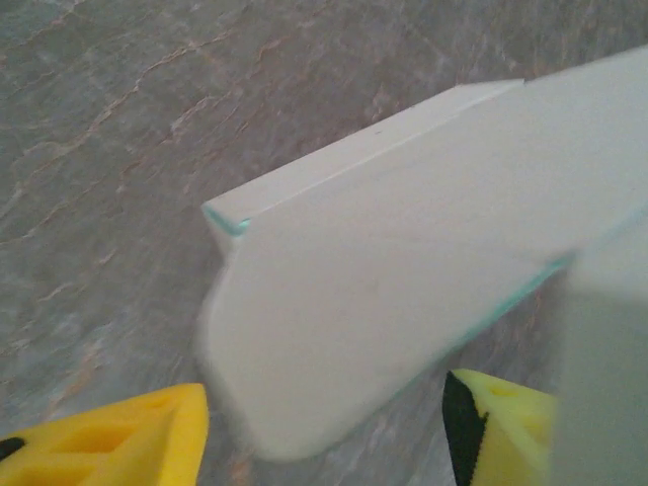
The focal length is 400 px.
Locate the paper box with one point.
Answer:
[385, 273]

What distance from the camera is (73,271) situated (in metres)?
0.224

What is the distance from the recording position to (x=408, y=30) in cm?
30.8

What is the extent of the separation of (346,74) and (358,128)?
4.3 centimetres

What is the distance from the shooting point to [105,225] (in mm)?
233

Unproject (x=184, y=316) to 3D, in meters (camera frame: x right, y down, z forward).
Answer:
(-0.078, 0.042, 0.230)

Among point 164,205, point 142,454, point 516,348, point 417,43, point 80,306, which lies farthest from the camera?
point 417,43

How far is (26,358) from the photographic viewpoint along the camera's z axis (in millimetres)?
210

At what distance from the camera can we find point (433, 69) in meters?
0.304

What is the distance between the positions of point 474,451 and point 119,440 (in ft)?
0.216

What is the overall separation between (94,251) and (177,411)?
18.5cm

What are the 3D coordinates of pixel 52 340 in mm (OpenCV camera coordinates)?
(-145, 53, 214)

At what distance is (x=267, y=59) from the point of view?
0.279 m

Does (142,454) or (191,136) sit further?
(191,136)

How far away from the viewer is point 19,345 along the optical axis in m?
0.211

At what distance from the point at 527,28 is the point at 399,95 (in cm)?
14.2

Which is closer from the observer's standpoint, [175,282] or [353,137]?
[175,282]

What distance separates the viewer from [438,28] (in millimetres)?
314
